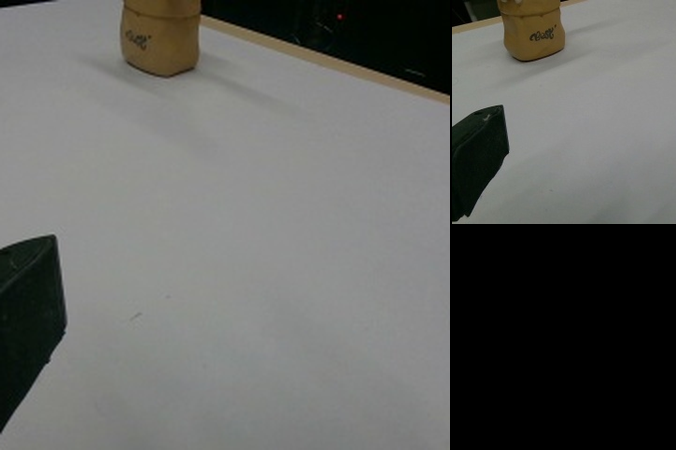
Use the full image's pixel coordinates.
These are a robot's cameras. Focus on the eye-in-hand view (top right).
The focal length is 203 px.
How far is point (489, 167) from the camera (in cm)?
7.5
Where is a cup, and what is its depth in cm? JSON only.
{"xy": [532, 32], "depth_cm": 24.9}
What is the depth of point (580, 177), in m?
0.15
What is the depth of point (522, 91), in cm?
22.8
